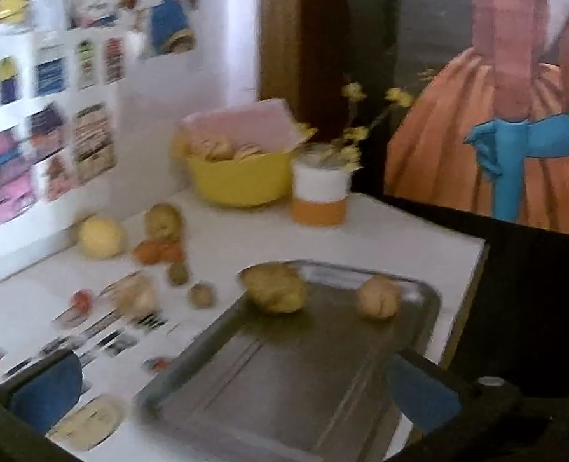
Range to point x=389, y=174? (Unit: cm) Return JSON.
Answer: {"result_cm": 101}
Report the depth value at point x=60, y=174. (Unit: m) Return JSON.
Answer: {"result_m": 0.55}
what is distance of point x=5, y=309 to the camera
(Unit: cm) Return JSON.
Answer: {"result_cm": 47}
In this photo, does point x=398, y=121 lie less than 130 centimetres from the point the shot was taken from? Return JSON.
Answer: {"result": true}
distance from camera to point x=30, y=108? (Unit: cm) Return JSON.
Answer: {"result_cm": 48}
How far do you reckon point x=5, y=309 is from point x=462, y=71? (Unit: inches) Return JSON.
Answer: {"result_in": 34}
